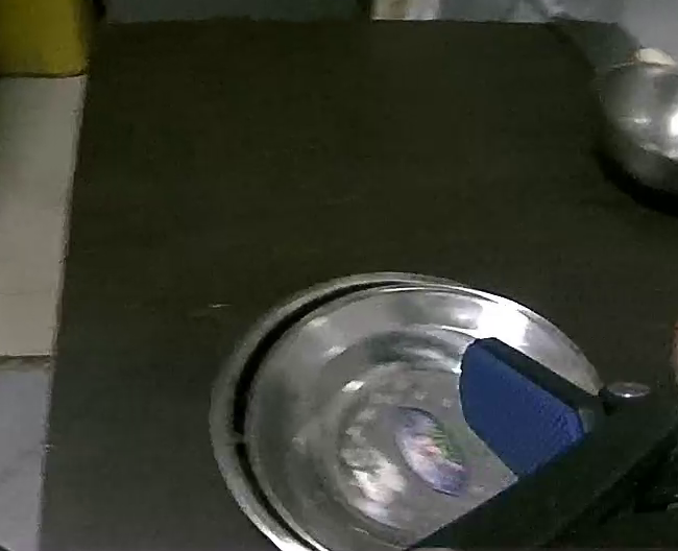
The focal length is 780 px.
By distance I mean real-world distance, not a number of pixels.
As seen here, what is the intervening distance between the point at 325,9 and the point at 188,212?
94.2 centimetres

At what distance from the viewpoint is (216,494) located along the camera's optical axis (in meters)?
0.333

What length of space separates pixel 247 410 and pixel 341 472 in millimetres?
50

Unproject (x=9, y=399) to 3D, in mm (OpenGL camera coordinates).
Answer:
(-527, -215, -1185)

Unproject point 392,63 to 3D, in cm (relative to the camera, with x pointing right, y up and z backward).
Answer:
(4.4, 16.3, -59.2)

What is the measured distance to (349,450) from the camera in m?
0.346

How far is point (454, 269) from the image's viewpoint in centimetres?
44.5

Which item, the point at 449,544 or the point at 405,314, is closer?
the point at 449,544

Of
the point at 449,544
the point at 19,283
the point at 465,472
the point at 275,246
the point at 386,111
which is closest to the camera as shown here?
the point at 449,544

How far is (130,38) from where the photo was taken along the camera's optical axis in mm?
581

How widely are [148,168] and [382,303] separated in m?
0.188

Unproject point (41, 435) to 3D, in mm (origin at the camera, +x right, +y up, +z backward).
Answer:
(-457, -264, -1149)

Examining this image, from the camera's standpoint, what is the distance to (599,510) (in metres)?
0.074

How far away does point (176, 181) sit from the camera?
0.471 meters

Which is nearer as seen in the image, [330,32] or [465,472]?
[465,472]

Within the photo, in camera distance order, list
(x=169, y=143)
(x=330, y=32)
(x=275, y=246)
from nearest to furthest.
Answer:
(x=275, y=246)
(x=169, y=143)
(x=330, y=32)

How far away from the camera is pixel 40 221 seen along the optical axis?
145.0 centimetres

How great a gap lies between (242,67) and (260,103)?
0.162ft

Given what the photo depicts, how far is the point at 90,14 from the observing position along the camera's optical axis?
5.625 ft

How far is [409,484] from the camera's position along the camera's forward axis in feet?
1.105

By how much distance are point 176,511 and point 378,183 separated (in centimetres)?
24.9

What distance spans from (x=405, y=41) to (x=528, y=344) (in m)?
0.336

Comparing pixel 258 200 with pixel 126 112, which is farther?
pixel 126 112
